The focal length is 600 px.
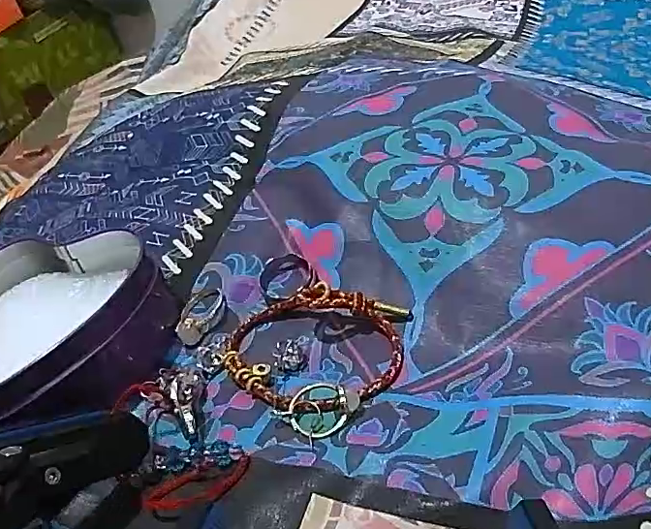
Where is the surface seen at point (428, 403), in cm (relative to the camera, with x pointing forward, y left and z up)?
(17.7, -3.1, -4.2)

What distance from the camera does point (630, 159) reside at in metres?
0.210

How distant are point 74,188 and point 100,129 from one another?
0.131 m

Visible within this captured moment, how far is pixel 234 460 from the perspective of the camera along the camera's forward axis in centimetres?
17.2

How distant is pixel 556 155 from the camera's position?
219 mm

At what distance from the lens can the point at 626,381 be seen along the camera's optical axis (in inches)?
6.14

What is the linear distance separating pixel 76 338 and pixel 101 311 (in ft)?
0.044

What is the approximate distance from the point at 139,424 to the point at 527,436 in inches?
4.69

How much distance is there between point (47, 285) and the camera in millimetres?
232

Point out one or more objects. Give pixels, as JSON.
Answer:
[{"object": "cord", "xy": [196, 486]}]

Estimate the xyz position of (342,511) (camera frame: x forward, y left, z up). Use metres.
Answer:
(0.150, -0.004, -0.066)

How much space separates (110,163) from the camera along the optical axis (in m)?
0.342

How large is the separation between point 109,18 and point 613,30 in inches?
64.89

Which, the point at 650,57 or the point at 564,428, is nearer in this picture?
the point at 564,428

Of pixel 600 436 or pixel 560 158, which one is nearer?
pixel 600 436

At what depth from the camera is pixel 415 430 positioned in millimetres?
168

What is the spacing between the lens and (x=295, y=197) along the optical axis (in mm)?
253

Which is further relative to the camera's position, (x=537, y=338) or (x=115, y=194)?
(x=115, y=194)
